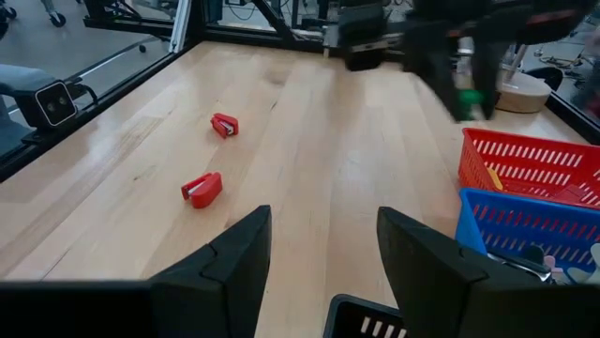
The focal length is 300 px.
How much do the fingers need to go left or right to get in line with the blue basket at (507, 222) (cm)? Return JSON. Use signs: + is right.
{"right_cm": 17}
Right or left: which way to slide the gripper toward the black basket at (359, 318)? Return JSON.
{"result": "right"}
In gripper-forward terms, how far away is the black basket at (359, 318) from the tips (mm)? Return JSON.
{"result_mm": 34}
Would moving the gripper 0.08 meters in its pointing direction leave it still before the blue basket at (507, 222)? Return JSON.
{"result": true}
